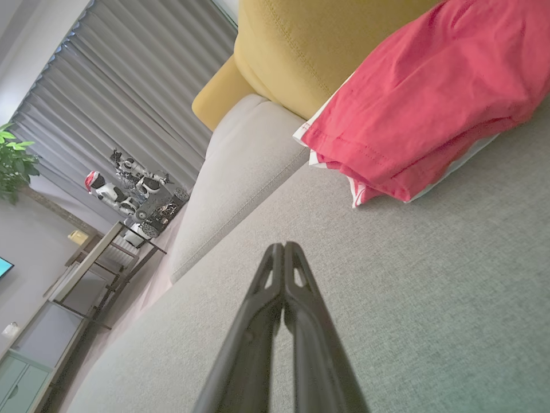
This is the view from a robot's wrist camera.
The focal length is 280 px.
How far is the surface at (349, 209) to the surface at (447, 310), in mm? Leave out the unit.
129
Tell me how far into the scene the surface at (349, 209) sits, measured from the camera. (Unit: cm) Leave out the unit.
26
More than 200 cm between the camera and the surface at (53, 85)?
Yes.
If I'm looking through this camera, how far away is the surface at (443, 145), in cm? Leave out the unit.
18
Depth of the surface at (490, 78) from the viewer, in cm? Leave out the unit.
18
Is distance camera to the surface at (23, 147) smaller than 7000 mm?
Yes.
